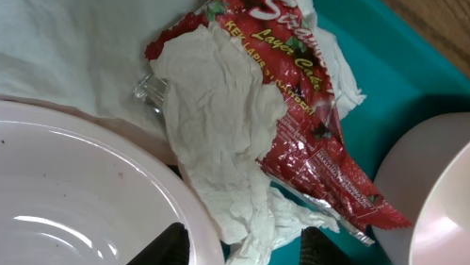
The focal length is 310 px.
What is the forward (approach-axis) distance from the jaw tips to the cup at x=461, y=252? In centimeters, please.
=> 7.5 centimeters
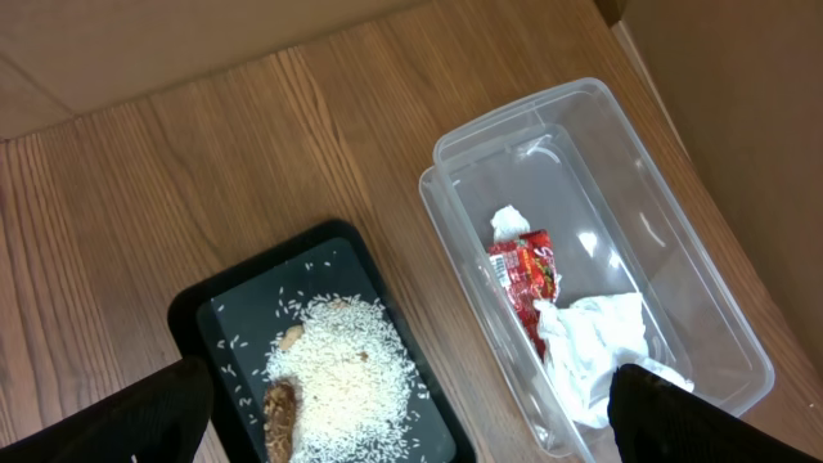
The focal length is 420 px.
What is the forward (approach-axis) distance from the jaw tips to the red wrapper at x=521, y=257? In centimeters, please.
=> 28.7 centimeters
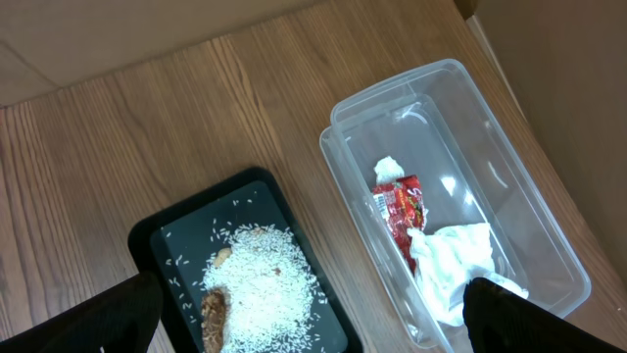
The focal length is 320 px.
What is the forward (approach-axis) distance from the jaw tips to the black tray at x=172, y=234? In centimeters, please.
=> 25.9 centimeters
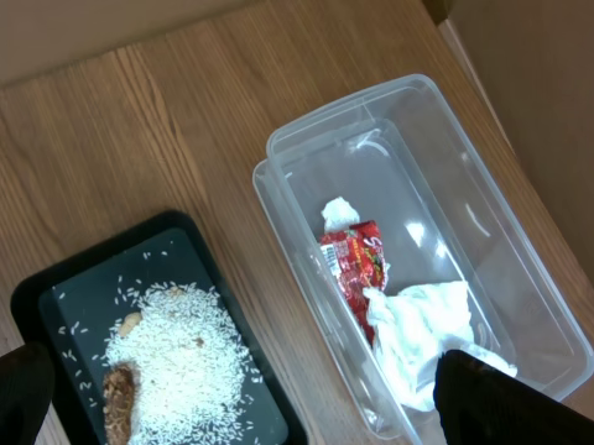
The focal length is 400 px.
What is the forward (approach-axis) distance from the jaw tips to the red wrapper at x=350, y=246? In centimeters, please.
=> 28.6 centimeters
